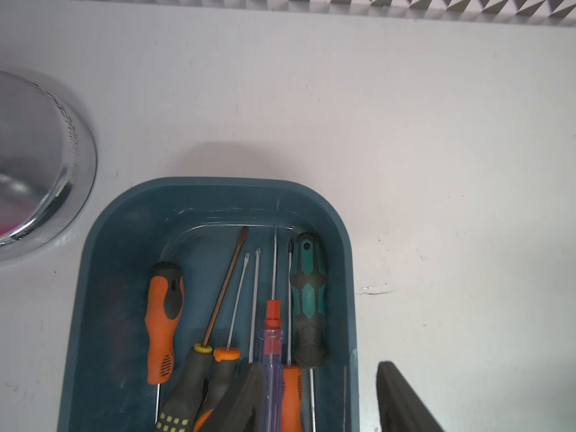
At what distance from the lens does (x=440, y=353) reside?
20.8 centimetres

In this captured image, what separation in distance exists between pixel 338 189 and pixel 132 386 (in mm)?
228

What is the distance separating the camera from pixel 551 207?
9.57 inches

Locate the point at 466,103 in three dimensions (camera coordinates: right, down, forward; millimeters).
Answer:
(206, -122, 270)

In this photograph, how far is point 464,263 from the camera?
0.228 metres

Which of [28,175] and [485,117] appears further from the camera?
[485,117]

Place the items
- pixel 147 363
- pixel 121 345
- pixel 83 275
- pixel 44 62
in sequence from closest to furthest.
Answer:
pixel 83 275 → pixel 121 345 → pixel 147 363 → pixel 44 62

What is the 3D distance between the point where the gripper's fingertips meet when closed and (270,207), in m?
0.122

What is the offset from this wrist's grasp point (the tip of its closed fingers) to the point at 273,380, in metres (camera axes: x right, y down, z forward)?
(-0.018, 0.058, 0.080)

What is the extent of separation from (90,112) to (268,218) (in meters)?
0.197

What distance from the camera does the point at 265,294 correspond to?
0.212m

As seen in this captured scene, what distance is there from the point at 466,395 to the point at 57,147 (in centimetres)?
40.4

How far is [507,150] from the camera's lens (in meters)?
0.257

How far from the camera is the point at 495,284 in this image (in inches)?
8.80

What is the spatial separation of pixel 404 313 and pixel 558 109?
304mm

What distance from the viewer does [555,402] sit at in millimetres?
200

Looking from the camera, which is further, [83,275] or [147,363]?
[147,363]

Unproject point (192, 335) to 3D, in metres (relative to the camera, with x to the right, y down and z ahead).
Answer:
(-0.079, 0.095, 0.205)

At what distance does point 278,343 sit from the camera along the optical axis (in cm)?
18.4

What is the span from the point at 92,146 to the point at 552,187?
468 mm

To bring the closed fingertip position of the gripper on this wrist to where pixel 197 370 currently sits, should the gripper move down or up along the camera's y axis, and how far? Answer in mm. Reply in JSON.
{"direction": "down", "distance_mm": 54}

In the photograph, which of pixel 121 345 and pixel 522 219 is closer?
pixel 121 345

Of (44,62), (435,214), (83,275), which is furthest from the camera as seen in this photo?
(44,62)

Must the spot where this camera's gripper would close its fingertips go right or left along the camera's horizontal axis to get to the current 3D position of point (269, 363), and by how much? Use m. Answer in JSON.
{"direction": "left", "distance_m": 0.020}

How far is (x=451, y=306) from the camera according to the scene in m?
0.218

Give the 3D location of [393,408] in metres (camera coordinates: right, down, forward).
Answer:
(0.030, 0.052, 0.065)

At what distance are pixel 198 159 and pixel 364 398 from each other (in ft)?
0.836
